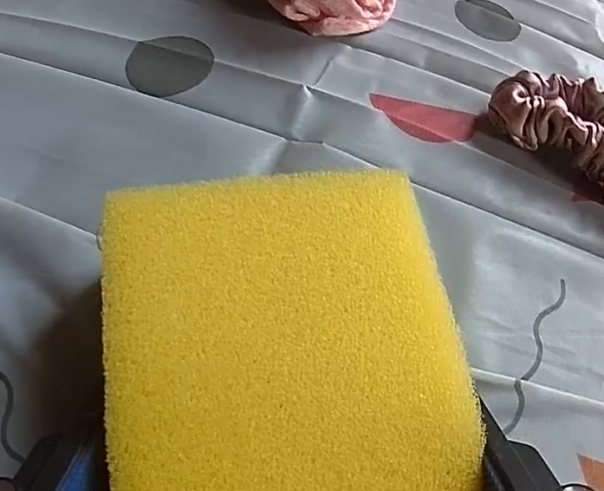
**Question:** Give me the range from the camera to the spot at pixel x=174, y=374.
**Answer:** ~93 mm.

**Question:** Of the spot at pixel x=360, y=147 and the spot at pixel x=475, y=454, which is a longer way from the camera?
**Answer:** The spot at pixel x=360, y=147.

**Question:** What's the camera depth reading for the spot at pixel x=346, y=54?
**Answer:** ~186 mm.

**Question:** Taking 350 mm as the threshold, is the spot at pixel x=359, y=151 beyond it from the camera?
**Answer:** Nope.

